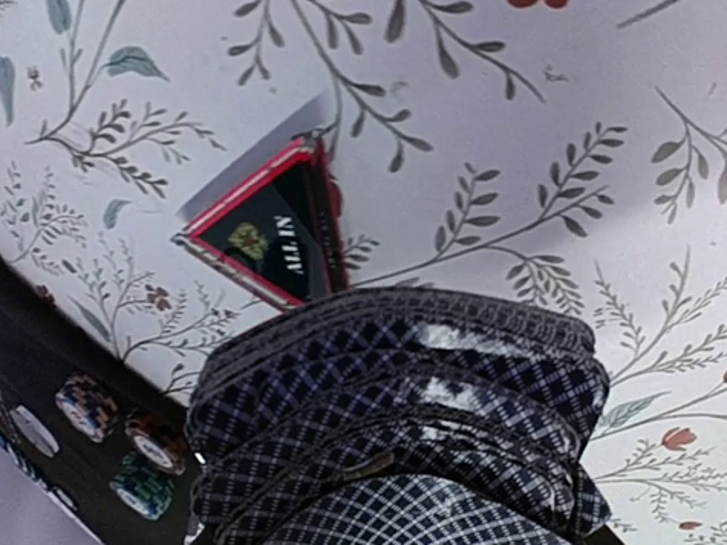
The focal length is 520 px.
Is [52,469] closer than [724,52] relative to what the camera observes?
No

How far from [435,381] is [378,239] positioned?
0.076 m

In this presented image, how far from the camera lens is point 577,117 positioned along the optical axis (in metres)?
0.103

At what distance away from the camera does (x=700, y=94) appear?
0.089 metres

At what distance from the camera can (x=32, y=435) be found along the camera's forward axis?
424 mm

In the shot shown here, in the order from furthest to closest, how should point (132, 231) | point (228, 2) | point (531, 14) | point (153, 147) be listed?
point (132, 231), point (153, 147), point (228, 2), point (531, 14)

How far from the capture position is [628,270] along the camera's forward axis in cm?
11.8

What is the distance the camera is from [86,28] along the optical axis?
143 mm

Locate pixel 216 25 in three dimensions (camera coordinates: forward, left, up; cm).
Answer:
(12.5, 4.0, 6.5)

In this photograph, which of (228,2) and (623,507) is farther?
(623,507)

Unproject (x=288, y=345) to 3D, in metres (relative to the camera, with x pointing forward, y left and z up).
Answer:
(0.073, 0.011, -0.010)

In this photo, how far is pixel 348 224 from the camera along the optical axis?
144mm

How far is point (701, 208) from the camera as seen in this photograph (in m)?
0.101

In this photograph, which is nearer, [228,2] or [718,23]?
[718,23]

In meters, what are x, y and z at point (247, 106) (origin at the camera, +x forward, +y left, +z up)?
(0.136, 0.032, 0.045)

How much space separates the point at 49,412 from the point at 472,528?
1.335ft

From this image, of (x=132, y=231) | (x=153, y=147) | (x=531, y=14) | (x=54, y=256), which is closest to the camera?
(x=531, y=14)

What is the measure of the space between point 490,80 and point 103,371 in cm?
24.4

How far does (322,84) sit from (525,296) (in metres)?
0.076

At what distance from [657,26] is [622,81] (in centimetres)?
1.4

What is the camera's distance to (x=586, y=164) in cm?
10.8

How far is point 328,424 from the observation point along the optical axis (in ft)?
0.231
